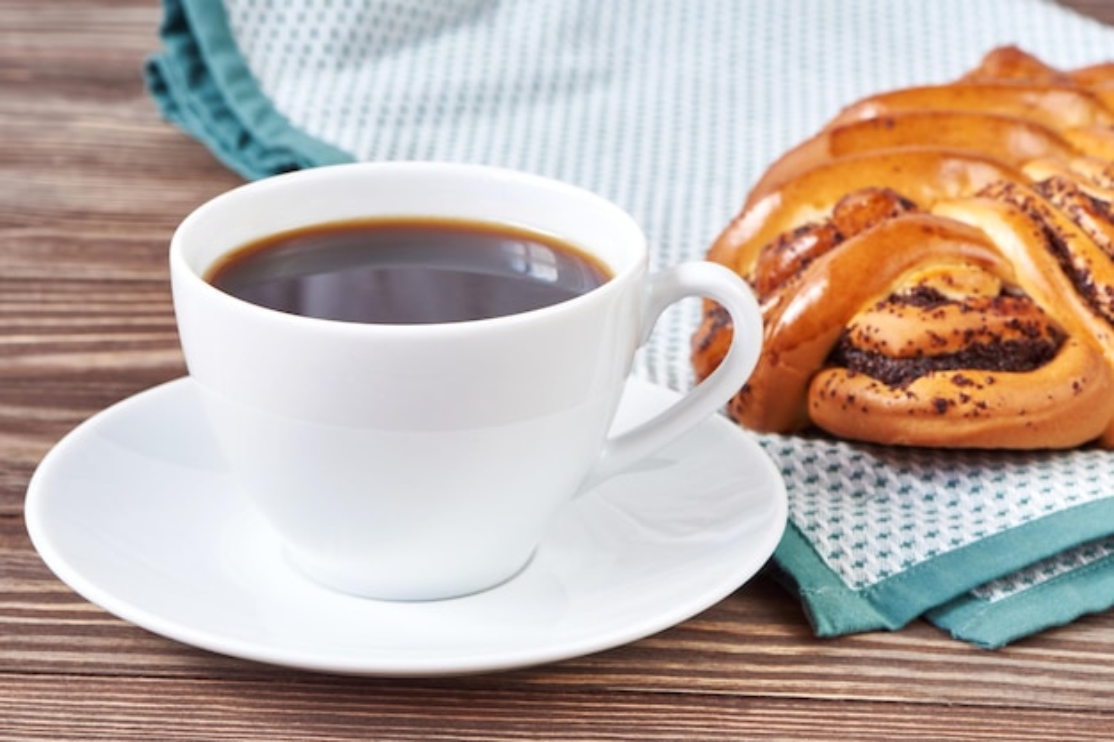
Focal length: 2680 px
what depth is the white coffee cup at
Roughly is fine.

18 inches

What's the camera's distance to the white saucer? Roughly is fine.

19 inches

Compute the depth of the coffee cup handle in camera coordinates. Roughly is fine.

20 inches

